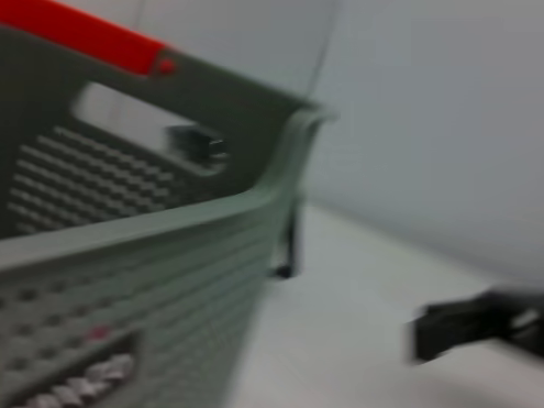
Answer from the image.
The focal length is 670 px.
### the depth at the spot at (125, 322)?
~8.6 in

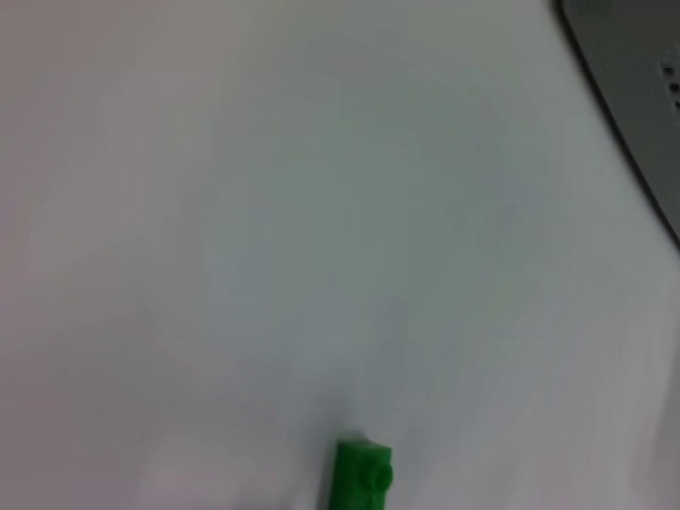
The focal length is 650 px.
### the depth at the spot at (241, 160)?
~6.7 in

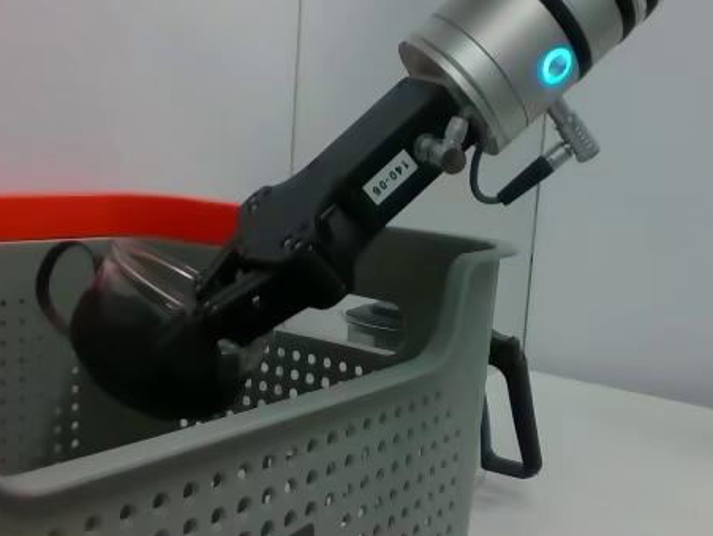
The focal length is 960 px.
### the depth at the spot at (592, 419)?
~32.8 in

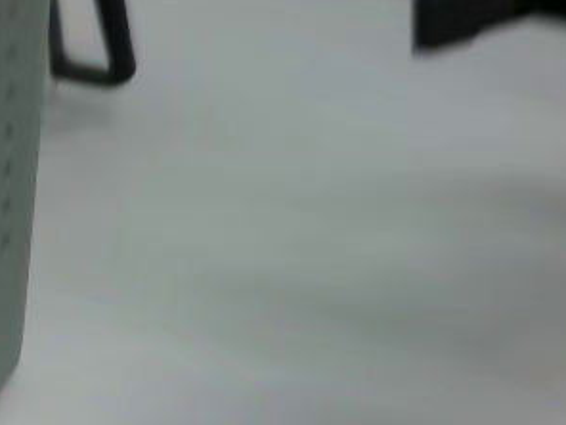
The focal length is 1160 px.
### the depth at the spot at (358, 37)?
~28.4 in

